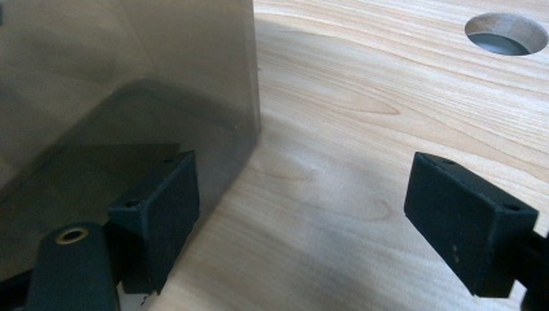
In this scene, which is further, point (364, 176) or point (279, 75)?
point (279, 75)

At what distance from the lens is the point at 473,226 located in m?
0.071

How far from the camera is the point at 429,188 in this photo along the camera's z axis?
0.087 m

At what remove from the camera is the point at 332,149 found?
0.159m

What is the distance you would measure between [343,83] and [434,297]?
0.130 metres

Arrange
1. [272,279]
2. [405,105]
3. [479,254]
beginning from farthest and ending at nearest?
[405,105]
[272,279]
[479,254]

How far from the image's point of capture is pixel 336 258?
0.127 meters

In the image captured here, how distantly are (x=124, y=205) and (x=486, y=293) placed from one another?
0.295 feet

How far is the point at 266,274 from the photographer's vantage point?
127mm

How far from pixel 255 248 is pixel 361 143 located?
0.082m

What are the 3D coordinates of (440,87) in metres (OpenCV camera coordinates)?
(0.105, -0.043, 0.176)

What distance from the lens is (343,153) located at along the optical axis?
157mm

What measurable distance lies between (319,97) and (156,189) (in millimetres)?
134

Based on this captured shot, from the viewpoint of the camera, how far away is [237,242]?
13.6 cm

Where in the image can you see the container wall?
(117, 64)

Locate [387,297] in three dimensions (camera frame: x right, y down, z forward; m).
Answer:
(0.047, 0.059, 0.117)

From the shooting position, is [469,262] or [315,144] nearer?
[469,262]

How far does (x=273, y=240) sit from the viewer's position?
13.5 cm
